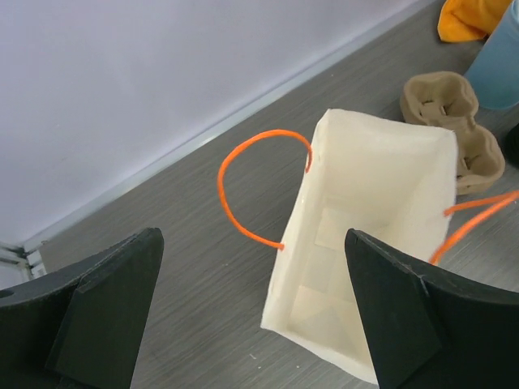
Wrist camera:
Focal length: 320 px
Measured from the fingertips, the paper bag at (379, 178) is 0.278 metres away.
